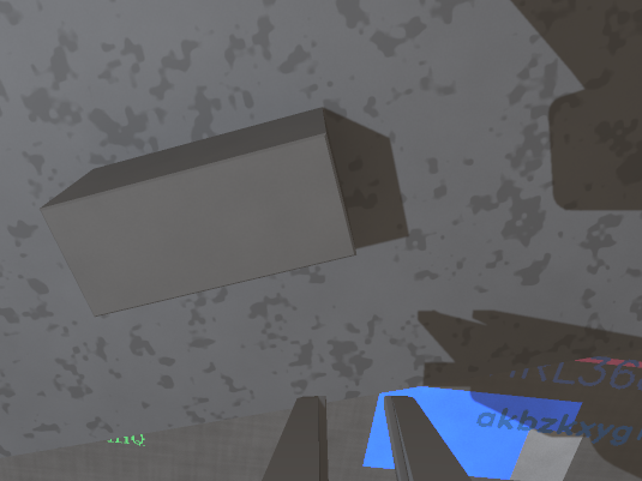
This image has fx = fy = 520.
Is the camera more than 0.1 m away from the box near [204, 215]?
yep
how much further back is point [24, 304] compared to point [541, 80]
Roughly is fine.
about 0.03 m
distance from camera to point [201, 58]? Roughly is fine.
about 0.19 m
